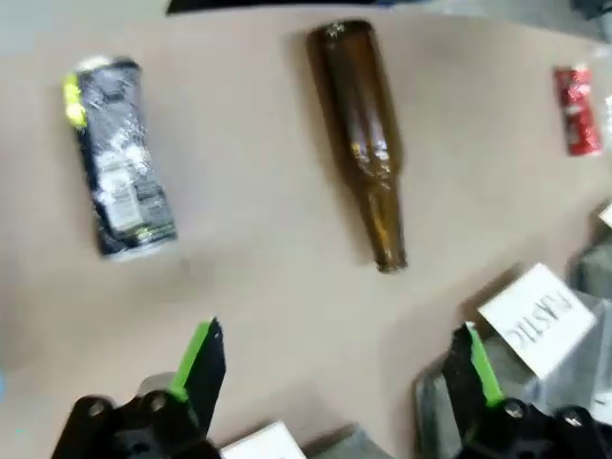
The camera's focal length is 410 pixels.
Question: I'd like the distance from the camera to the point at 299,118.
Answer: about 32.2 cm

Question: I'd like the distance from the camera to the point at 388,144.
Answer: about 30.2 cm

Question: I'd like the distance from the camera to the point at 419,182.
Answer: about 38.0 cm

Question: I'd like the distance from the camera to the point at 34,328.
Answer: about 22.1 cm

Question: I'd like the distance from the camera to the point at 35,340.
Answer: about 22.1 cm

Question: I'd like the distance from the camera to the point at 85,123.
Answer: about 21.0 cm

